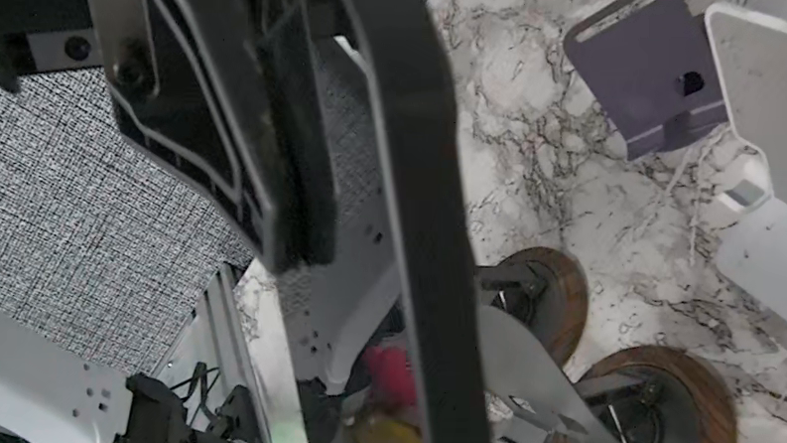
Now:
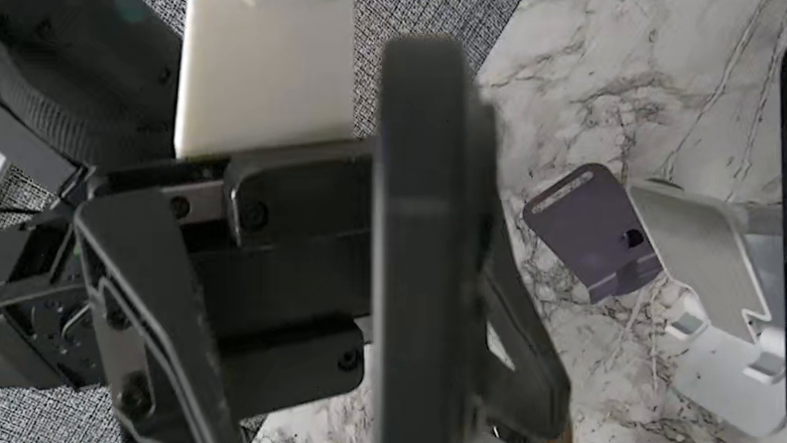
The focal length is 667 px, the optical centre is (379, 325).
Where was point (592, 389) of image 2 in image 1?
[617, 259]
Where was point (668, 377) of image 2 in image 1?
[708, 253]
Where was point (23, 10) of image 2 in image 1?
moved
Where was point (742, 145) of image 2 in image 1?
out of view
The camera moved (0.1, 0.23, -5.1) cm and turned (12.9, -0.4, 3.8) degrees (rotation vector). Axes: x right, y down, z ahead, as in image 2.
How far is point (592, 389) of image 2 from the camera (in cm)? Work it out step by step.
In image 1: (617, 259)
Lens distortion: small
With the camera's turn undone = (617, 259) rotated by (-12.9, 0.4, -3.8) degrees = (622, 394)
Shift in x = 622 - 592 = 30 px
Pixels from centre = 622 - 379 = 243 px
Depth = (focal length · move right - pixels from centre · move ahead) / shift = (667 · 0.1 - 243 · (-5.1)) / 30 = (66.7 - (-1239.3)) / 30 = 1306 / 30 = 43.5 cm
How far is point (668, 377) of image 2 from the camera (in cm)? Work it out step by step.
In image 1: (708, 253)
Lens distortion: small
With the camera's turn undone = (708, 253) rotated by (-12.9, 0.4, -3.8) degrees = (712, 382)
Shift in x = 712 - 668 = 44 px
Pixels from centre = 712 - 379 = 333 px
Depth = (focal length · move right - pixels from centre · move ahead) / shift = (667 · 0.1 - 333 · (-5.1)) / 44 = (66.7 - (-1698.3)) / 44 = 1765 / 44 = 40.1 cm
